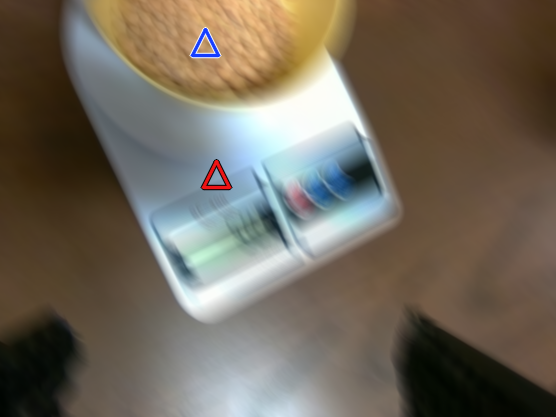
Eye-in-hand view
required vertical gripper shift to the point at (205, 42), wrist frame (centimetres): 6.4 up
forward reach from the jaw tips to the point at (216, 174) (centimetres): 13.6
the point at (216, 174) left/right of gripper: left
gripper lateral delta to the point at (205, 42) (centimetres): 2.0 left
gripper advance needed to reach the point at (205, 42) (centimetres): 14.6
